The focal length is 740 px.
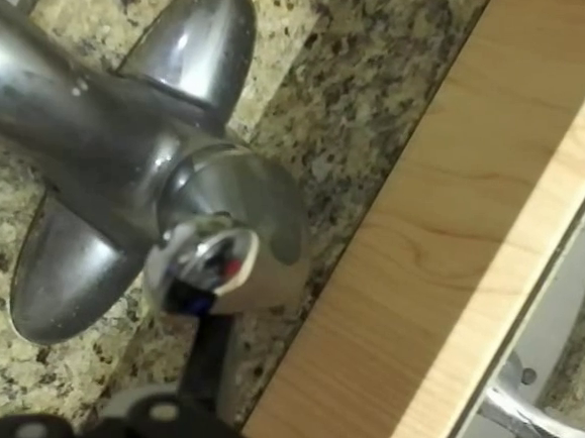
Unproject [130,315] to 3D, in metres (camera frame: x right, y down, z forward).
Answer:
(-0.070, 0.042, 0.320)

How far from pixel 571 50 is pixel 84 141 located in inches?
6.05

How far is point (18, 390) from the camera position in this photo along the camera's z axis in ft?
0.983

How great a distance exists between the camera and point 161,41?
27.3cm

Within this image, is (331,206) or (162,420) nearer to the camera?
(162,420)

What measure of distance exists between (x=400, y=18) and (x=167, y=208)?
0.422 ft

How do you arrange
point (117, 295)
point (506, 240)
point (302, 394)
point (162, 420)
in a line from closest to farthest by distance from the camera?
point (162, 420) < point (506, 240) < point (302, 394) < point (117, 295)

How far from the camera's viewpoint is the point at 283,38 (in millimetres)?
318

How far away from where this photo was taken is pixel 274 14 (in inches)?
12.22

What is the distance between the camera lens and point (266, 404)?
0.271m

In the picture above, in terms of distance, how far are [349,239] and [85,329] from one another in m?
0.116

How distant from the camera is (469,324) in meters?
0.231

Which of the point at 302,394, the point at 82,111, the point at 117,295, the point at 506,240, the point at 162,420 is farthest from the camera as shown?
the point at 117,295

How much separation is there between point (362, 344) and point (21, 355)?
0.457 feet

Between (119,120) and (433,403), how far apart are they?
0.129m

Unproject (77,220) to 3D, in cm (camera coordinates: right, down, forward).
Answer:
(-7.9, 0.1, 27.6)

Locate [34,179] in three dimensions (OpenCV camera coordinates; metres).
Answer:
(-0.094, -0.014, 0.273)

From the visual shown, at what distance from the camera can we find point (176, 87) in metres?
0.271

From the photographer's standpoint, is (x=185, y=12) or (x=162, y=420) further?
(x=185, y=12)

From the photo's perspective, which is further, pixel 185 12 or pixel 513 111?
pixel 185 12

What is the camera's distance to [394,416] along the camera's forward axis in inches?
9.25

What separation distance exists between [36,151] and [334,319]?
11.8 centimetres

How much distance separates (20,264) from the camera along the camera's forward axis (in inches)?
11.10
